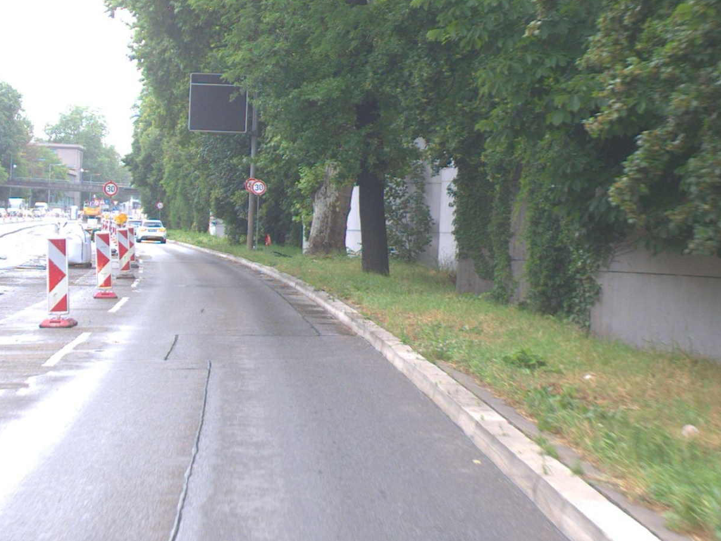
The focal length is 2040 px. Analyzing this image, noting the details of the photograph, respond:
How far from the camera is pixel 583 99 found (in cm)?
2184

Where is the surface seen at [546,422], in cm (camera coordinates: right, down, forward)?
(132, 107, 1459)

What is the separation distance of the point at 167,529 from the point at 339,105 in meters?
39.3

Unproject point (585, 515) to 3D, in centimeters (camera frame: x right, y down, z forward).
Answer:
(110, 118, 999)

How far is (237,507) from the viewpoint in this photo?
35.9ft

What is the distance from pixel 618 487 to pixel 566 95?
14.7 m

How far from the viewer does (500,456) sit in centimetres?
1335

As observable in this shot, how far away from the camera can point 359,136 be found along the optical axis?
160 ft

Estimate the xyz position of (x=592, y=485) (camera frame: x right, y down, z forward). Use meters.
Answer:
(1.24, 1.15, 10.98)

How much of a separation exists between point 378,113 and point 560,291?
17.3 meters

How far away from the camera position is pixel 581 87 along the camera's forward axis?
23.7 metres

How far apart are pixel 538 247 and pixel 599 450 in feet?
87.0

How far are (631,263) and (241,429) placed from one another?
1137cm

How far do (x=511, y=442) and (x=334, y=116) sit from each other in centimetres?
3612

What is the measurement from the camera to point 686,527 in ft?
31.5

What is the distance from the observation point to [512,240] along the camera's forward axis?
43395 mm

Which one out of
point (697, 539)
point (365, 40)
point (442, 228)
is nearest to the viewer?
point (697, 539)

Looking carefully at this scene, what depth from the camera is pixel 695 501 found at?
370 inches

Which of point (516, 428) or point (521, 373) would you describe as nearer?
point (516, 428)

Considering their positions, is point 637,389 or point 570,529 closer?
point 570,529

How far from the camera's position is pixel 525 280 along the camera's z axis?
38961 millimetres

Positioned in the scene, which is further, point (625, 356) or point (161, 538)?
point (625, 356)

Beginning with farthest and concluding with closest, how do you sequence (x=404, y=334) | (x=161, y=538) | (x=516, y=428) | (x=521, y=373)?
(x=404, y=334) → (x=521, y=373) → (x=516, y=428) → (x=161, y=538)
